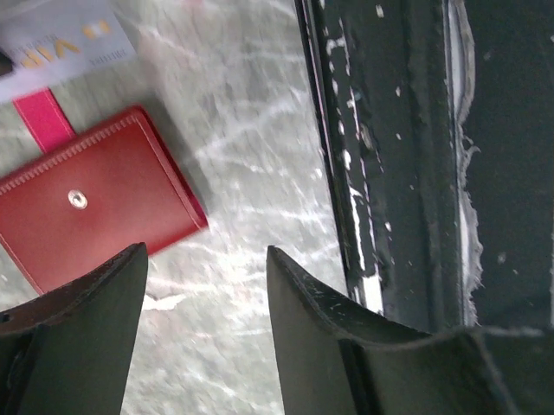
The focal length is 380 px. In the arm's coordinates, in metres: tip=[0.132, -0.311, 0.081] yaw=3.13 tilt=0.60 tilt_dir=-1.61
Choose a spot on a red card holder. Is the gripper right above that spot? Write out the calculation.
Red card holder: pixel (99, 198)
Spot straight below the gripper: (209, 204)
Gap right in the image ≈ -0.058 m
Gap up in the image ≈ 0.008 m
Image right, in the arm's axes = (cos(yaw), sin(yaw)) = (cos(3.13), sin(3.13)) = (-1.000, 0.012)
Image up, in the arm's axes = (-sin(yaw), cos(yaw)) = (-0.012, -1.000)
Move = gap right · image right + gap up · image up = -0.058 · (-1.000, 0.012) + 0.008 · (-0.012, -1.000) = (0.058, -0.009) m
Target = tip + move = (0.132, -0.311) + (0.058, -0.009) = (0.190, -0.320) m
Distance to move = √(0.058² + (-0.009)²) = 0.059 m
Lined up (within 0.02 m)? 0.059 ≥ 0.02, so no
